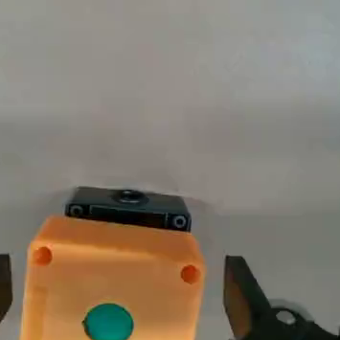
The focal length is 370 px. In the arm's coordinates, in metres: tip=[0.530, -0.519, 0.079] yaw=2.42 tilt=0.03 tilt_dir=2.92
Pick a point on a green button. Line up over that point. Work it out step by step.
Green button: pixel (110, 326)
Where the gripper would land: (120, 261)
Gap right in the picture ≈ -0.005 m
Gap up in the picture ≈ -0.027 m
Picture right, in the arm's axes = (cos(yaw), sin(yaw)) = (cos(2.42), sin(2.42)) = (-0.751, 0.661)
Picture up, in the arm's axes = (-sin(yaw), cos(yaw)) = (-0.661, -0.751)
Move = gap right × picture right + gap up × picture up = -0.005 × (-0.751, 0.661) + (-0.027) × (-0.661, -0.751) = (0.022, 0.017) m
New position = tip + move = (0.530, -0.519) + (0.022, 0.017) = (0.552, -0.502) m
Length of the move = √(0.022² + 0.017²) = 0.028 m
Lined up already (within 0.02 m)? 0.028 ≥ 0.02, so no
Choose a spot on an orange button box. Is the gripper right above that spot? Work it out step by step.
Orange button box: pixel (114, 290)
Where the gripper would land: (120, 261)
Gap right in the picture ≈ -0.003 m
Gap up in the picture ≈ -0.012 m
Picture right, in the arm's axes = (cos(yaw), sin(yaw)) = (cos(2.42), sin(2.42)) = (-0.751, 0.661)
Picture up, in the arm's axes = (-sin(yaw), cos(yaw)) = (-0.661, -0.751)
Move = gap right × picture right + gap up × picture up = -0.003 × (-0.751, 0.661) + (-0.012) × (-0.661, -0.751) = (0.010, 0.007) m
New position = tip + move = (0.530, -0.519) + (0.010, 0.007) = (0.540, -0.512) m
Length of the move = √(0.010² + 0.007²) = 0.012 m
Lined up (within 0.02 m)? 0.012 < 0.02, so yes
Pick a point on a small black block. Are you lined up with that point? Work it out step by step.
Small black block: pixel (127, 208)
Where the gripper would land: (120, 261)
Gap right in the picture ≈ 0.002 m
Gap up in the picture ≈ 0.008 m
Picture right, in the arm's axes = (cos(yaw), sin(yaw)) = (cos(2.42), sin(2.42)) = (-0.751, 0.661)
Picture up, in the arm's axes = (-sin(yaw), cos(yaw)) = (-0.661, -0.751)
Move = gap right × picture right + gap up × picture up = 0.002 × (-0.751, 0.661) + 0.008 × (-0.661, -0.751) = (-0.007, -0.005) m
New position = tip + move = (0.530, -0.519) + (-0.007, -0.005) = (0.523, -0.524) m
Length of the move = √((-0.007)² + (-0.005)²) = 0.009 m
Lined up (within 0.02 m)? 0.009 < 0.02, so yes
